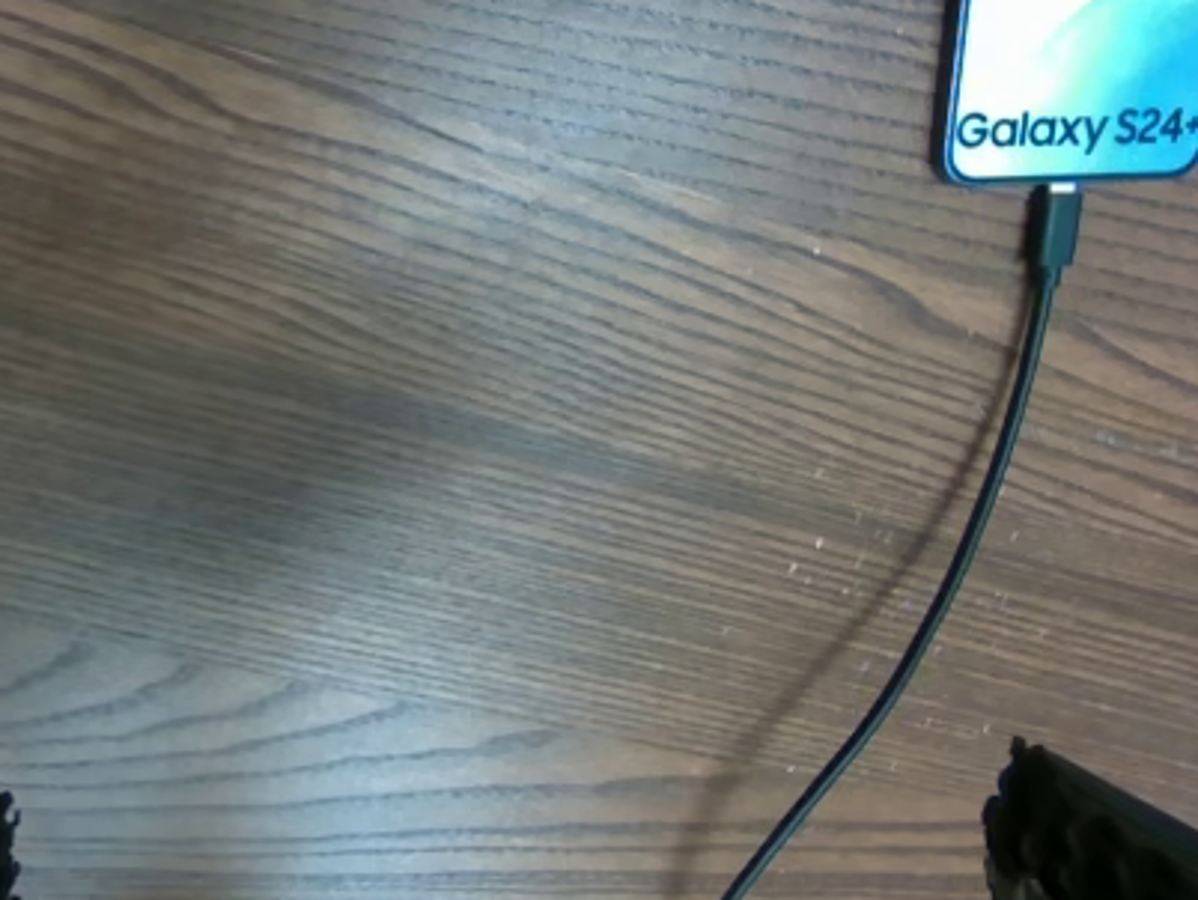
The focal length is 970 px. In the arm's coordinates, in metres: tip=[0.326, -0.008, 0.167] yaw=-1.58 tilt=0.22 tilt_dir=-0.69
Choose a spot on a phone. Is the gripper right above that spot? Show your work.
Phone: at (1089, 1)
Going straight down, the gripper lands at: (379, 404)
Offset right in the picture ≈ 0.181 m
Offset up in the picture ≈ 0.106 m
Picture right, in the arm's axes = (cos(yaw), sin(yaw)) = (cos(-1.58), sin(-1.58)) = (-0.009, -1.000)
Picture up, in the arm's axes = (-sin(yaw), cos(yaw)) = (1.000, -0.009)
Move = offset right * picture right + offset up * picture up = 0.181 * (-0.009, -1.000) + 0.106 * (1.000, -0.009) = (0.104, -0.182) m
Goal = tip + move = (0.326, -0.008) + (0.104, -0.182) = (0.430, -0.190) m
Length of the move = sqrt(0.104^2 + (-0.182)^2) = 0.210 m
Lined up (within 0.02 m)? 0.210 >= 0.02, so no
